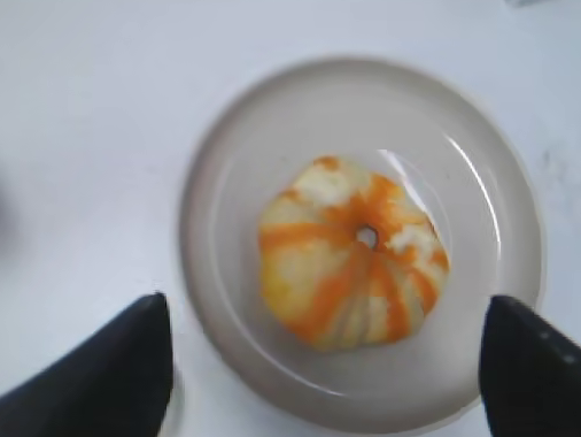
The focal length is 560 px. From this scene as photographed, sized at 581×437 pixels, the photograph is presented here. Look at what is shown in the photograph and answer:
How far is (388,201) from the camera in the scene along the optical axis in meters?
0.34

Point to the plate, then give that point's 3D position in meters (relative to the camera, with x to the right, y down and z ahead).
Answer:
(486, 176), at (0.130, -0.028, 0.368)

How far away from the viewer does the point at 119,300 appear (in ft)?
1.13

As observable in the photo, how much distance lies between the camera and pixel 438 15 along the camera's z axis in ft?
1.32

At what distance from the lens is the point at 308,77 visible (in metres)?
0.37

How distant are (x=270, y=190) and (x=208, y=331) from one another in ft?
0.31

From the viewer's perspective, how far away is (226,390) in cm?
33.6

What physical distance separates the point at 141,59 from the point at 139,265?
0.14m

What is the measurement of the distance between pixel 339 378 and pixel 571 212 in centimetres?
19.7

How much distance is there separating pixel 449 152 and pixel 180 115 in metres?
0.18

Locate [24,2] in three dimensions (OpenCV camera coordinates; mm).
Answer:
(-173, -141, 372)

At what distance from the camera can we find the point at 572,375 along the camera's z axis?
0.280 ft

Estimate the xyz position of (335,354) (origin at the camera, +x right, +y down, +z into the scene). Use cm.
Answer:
(2.7, 8.0, 33.7)

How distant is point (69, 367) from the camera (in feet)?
0.30

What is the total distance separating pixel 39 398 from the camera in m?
0.08
